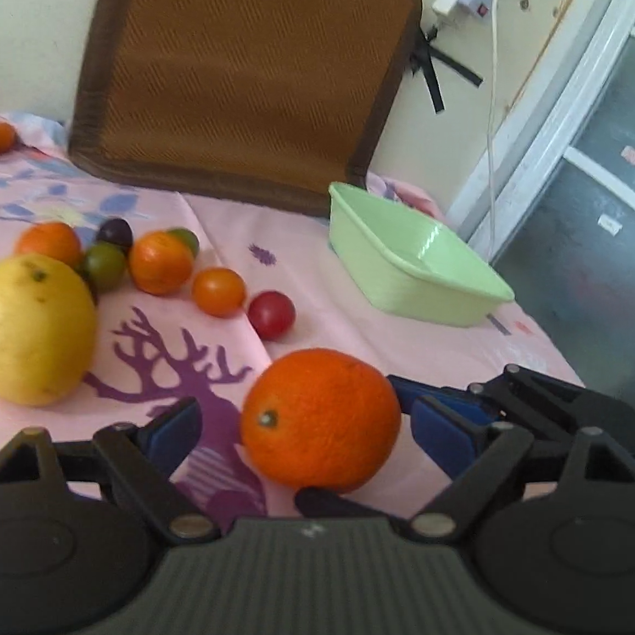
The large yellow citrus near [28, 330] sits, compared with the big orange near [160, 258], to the left in the photo.
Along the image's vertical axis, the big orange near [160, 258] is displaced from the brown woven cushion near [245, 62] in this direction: down.
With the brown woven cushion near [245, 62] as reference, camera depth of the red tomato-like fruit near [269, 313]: closer.
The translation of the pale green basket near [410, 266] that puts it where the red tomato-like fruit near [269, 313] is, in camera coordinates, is 0.100 m left, 0.035 m down and 0.063 m back.
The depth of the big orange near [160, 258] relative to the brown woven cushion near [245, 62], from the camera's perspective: closer.
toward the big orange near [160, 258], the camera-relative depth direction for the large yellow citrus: farther
